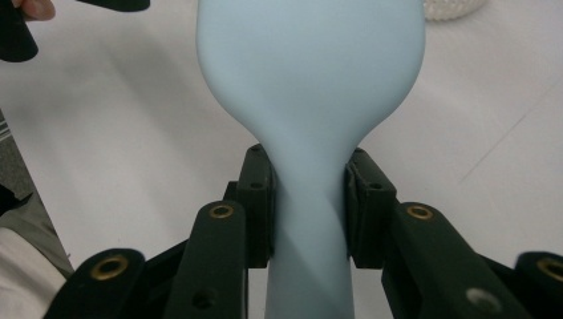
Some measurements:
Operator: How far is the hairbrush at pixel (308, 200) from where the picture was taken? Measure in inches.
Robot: 3
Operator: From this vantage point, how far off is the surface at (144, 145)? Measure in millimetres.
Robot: 203
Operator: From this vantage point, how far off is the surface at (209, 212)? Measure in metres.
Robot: 0.07
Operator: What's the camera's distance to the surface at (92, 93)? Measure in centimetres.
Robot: 23
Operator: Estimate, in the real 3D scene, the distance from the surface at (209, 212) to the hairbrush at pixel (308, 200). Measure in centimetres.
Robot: 3
